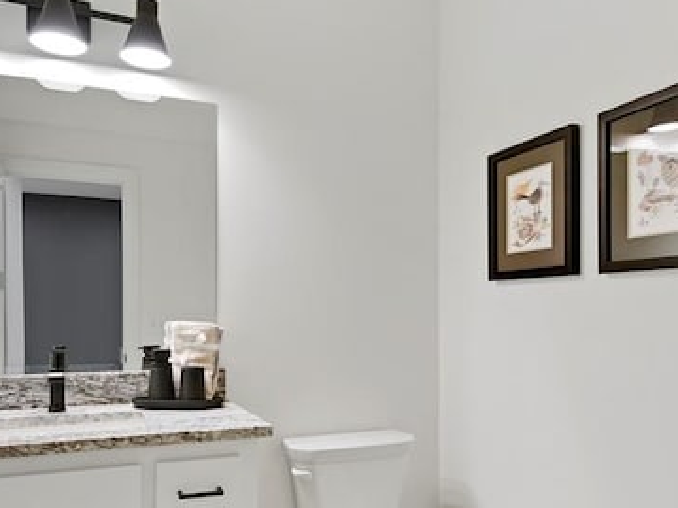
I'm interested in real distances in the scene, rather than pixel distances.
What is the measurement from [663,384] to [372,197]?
1.22 m

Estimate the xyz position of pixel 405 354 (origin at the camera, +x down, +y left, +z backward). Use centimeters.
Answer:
(39, -25, -243)

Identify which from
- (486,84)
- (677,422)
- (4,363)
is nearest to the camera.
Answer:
(677,422)

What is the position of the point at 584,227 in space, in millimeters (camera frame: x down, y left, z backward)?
(-74, -719, -1883)

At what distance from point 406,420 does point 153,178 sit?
4.22 feet

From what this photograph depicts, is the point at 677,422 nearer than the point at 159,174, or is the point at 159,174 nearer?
the point at 677,422

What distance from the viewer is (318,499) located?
2.03 metres

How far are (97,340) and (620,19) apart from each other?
1809mm

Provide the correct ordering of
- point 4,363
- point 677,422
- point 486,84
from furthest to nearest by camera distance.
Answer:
point 486,84 → point 4,363 → point 677,422

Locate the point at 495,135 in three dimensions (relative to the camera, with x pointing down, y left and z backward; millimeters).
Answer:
(-409, -544, -2257)

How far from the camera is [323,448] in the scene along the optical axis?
2.04 m

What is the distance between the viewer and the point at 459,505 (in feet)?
7.58

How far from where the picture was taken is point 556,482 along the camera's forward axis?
73.9 inches

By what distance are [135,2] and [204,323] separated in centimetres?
108

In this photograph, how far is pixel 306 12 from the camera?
2.39 meters

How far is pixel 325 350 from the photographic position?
2300 millimetres

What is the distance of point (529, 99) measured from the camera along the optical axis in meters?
2.11

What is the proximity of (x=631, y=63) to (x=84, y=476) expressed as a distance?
1740 millimetres

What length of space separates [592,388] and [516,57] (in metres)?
1.11

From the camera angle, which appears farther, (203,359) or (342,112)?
(342,112)

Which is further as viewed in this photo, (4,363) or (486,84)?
(486,84)

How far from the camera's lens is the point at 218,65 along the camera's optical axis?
88.2 inches

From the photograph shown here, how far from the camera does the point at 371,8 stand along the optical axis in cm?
250
